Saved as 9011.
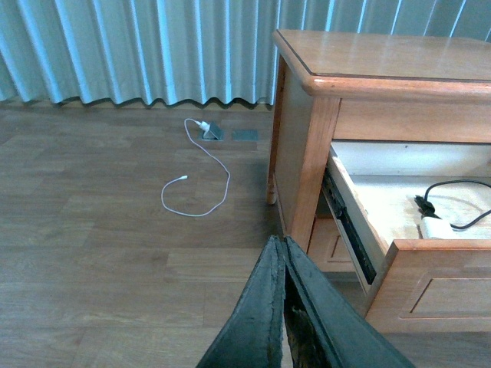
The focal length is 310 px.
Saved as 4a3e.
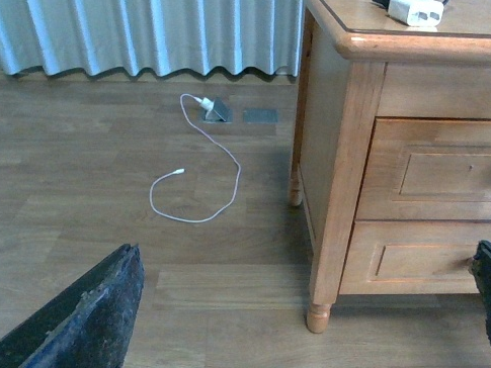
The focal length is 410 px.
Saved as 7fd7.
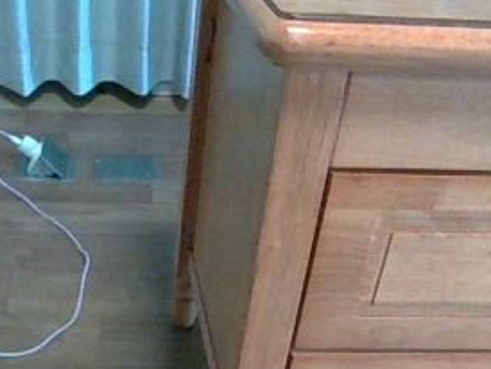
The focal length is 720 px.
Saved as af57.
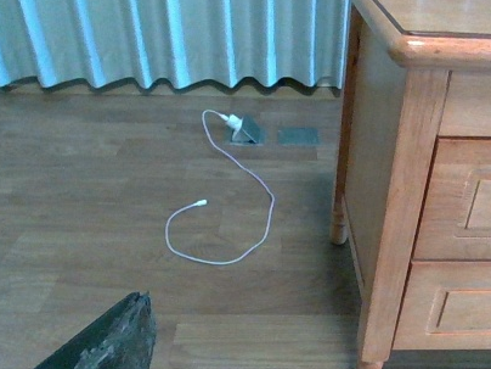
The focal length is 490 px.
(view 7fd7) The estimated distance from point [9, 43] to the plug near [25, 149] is 34 cm.
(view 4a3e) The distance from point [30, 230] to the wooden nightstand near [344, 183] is 77 cm.
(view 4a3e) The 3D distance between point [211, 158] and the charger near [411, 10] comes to 87 cm.
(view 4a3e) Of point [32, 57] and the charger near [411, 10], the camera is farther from point [32, 57].
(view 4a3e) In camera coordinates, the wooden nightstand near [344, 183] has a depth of 50 cm.
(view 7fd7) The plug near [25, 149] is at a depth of 143 cm.
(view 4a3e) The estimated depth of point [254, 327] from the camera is 72 cm.
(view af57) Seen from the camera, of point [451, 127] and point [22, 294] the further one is point [22, 294].
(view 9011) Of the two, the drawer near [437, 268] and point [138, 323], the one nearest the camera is the drawer near [437, 268].
